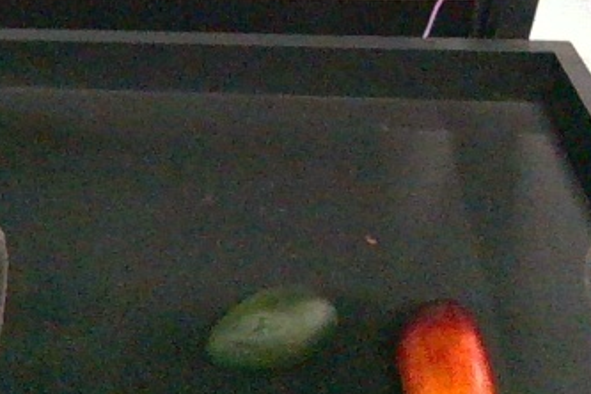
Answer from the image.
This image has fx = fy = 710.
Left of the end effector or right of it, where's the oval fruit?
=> right
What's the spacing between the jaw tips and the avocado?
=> 17.0 in
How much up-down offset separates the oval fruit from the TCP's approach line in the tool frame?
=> down by 12.7 in
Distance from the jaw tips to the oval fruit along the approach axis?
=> 9.0 in
